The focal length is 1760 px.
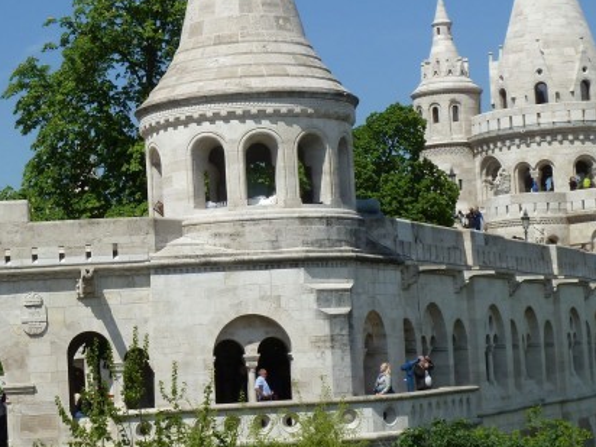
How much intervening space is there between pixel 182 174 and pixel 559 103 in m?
39.2

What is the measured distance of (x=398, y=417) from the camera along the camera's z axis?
98.5ft

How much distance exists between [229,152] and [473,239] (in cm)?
1088

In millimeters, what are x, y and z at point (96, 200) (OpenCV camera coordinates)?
(-5002, -574, 43480)

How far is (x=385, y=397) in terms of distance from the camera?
29732mm

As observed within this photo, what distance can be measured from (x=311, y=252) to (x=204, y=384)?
2920 millimetres

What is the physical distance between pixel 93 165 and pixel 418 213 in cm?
1707

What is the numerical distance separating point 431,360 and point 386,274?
4.83 m

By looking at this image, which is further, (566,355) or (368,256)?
(566,355)

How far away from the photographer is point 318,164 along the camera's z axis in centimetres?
3134

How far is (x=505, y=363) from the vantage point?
41.7 metres

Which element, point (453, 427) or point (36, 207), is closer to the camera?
point (453, 427)

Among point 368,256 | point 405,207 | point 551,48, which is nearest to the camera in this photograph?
point 368,256

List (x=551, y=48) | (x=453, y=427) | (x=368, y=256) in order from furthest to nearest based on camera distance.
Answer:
(x=551, y=48) > (x=368, y=256) > (x=453, y=427)

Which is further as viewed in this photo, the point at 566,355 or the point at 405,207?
the point at 405,207

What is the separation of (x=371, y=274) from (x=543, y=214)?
109 feet

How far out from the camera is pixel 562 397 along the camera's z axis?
4680 centimetres

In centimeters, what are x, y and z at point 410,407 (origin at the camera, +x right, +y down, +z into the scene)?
(193, 317, 3046)

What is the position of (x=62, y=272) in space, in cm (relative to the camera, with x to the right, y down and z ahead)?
(-404, 85, 3013)

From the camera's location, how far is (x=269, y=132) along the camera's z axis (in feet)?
101

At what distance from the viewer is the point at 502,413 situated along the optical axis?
4039 centimetres

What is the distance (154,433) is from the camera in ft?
93.0

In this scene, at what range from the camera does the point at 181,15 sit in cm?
4370
